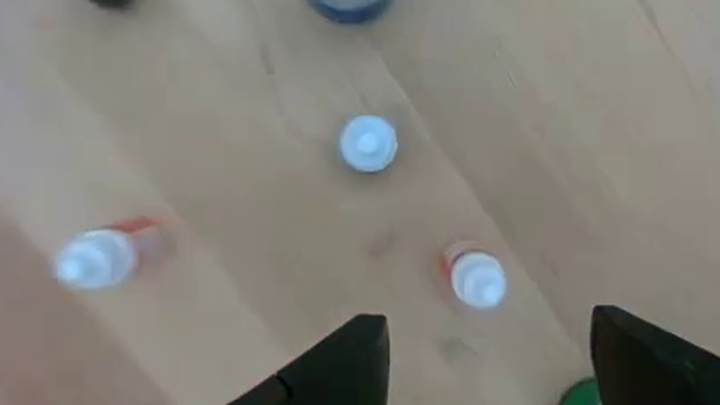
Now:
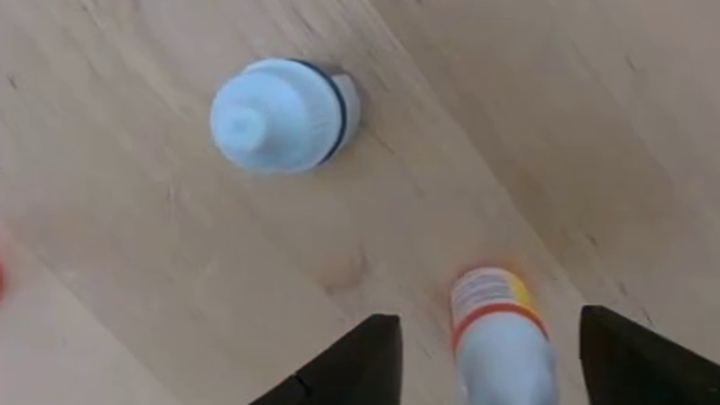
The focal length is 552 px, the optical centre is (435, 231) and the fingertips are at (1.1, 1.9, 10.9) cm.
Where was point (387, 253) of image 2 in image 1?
[407, 230]
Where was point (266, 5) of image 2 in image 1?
[347, 92]
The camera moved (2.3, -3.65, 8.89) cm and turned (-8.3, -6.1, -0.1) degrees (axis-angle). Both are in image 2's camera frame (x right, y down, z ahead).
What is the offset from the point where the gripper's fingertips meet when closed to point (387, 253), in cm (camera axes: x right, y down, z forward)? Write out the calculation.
In image 1: (407, 230)
Lens distortion: small
With the camera's turn undone = (407, 230) rotated by (8.3, 6.1, 0.1) degrees = (466, 149)
Parallax in y = 149 - 253 = -104 px
Pixels from centre = 149 - 231 = -82 px
Depth = (focal length * move down - pixels from centre * move ahead) / parallax = (552 * (-3.65) - (-82) * 8.89) / (-104) = (-2014.8 - (-728.98)) / (-104) = -1285.82 / (-104) = 12.4 cm
Right of the camera = (x - centre x) * depth / focal length = (387 - 435) * 12.4 / 552 = -1.1 cm
Down from the camera = (y - centre y) * depth / focal length = (253 - 231) * 12.4 / 552 = 0.5 cm
Offset = (right, down, depth) - fingertips = (-1.1, 0.5, 12.4) - (1.1, 1.9, 10.9) = (-2.2, -1.4, 1.5) cm
If I closed now, would that point be between the fingertips? no
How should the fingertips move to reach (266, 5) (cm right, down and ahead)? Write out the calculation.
In image 1: (347, 92)
Lens distortion: small
With the camera's turn undone = (347, 92) rotated by (8.3, 6.1, 0.1) degrees = (404, 5)
Parallax in x = 404 - 266 = 138 px
Pixels from centre = 404 - 435 = -31 px
Depth = (focal length * move right - pixels from centre * move ahead) / parallax = (552 * 2.3 - (-31) * 8.89) / 138 = (1269.6 - (-275.59)) / 138 = 1545.19 / 138 = 11.2 cm
Right of the camera = (x - centre x) * depth / focal length = (266 - 435) * 11.2 / 552 = -3.4 cm
Down from the camera = (y - centre y) * depth / focal length = (5 - 231) * 11.2 / 552 = -4.6 cm
Offset = (right, down, depth) - fingertips = (-3.4, -4.6, 11.2) - (1.1, 1.9, 10.9) = (-4.5, -6.5, 0.3) cm
If I closed now, would that point be between the fingertips? no
